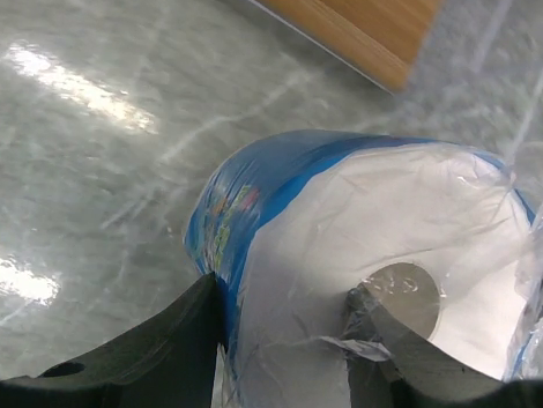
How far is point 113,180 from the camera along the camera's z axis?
276mm

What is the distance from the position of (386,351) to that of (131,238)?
225 mm

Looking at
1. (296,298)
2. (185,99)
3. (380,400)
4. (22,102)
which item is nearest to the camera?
(380,400)

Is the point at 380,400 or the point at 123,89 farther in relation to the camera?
the point at 123,89

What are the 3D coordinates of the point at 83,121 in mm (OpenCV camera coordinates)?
(-106, -46, 267)

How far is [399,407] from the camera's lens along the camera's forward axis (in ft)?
0.210

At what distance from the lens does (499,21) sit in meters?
0.354

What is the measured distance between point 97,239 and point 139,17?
0.131 m

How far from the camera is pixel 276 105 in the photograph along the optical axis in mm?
303

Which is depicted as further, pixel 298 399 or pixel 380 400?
pixel 298 399

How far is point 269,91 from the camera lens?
0.984 feet

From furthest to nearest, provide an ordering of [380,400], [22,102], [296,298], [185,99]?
[185,99], [22,102], [296,298], [380,400]

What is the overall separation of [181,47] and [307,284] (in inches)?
7.98

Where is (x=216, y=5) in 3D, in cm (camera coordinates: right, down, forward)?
(-3.2, -12.0, 28.4)

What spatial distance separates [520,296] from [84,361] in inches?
5.37

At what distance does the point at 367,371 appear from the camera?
95 mm

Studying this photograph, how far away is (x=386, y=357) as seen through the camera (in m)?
0.082

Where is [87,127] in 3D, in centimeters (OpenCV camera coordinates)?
(-10.4, -4.3, 26.8)

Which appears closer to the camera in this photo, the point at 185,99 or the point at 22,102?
the point at 22,102

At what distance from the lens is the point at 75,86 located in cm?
26.4

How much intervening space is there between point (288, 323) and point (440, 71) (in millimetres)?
283

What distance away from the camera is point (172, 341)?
0.092 m

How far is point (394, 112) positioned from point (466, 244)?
8.33 inches
